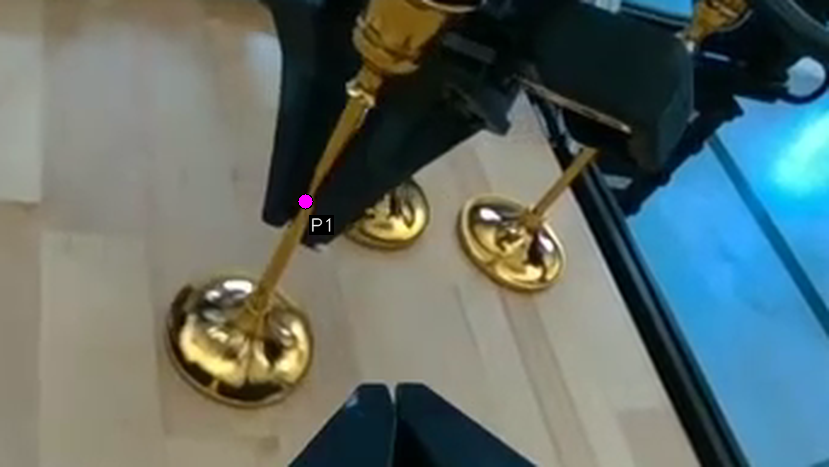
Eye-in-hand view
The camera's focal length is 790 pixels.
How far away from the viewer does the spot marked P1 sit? 27.2 cm
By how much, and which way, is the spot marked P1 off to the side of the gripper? Left: 1.4 cm
